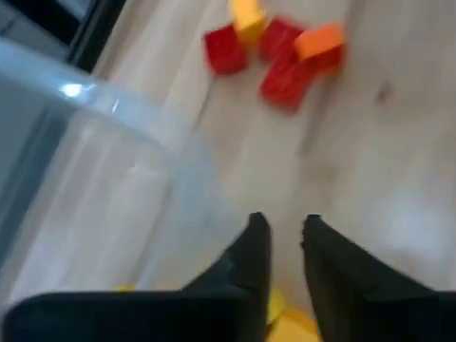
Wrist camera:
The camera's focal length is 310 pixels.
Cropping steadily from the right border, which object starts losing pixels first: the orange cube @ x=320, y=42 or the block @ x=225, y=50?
the orange cube
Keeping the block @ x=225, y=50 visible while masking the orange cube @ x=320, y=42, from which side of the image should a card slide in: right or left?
right
